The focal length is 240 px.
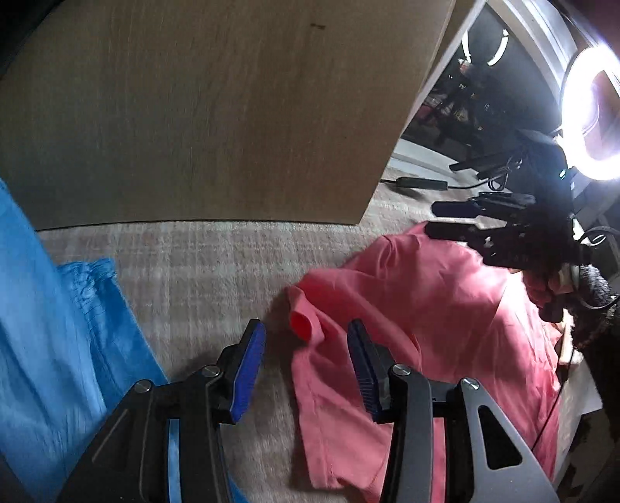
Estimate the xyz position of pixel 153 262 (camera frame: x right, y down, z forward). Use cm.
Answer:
(-11.6, 0.2, 15.1)

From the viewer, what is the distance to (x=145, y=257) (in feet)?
0.49

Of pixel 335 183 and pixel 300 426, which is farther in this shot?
pixel 335 183

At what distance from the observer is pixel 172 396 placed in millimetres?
67

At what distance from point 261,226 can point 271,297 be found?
66mm

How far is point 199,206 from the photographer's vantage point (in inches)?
6.69

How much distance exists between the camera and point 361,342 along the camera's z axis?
0.10 m

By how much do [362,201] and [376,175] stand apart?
30 millimetres

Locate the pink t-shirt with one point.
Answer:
(445, 309)

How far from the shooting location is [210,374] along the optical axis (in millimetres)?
75

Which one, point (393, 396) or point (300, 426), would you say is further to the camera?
point (300, 426)

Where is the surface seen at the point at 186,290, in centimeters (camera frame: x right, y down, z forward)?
(-8.4, 2.1, 14.9)

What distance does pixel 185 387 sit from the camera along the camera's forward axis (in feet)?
0.22

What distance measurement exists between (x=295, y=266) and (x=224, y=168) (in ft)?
0.30

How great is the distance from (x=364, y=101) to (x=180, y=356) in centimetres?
20.1

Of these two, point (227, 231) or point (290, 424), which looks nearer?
point (290, 424)

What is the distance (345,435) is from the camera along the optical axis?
11.6 cm

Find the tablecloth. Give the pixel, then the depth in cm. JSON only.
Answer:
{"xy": [202, 263], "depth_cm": 16.3}

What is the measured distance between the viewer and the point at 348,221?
22.1cm
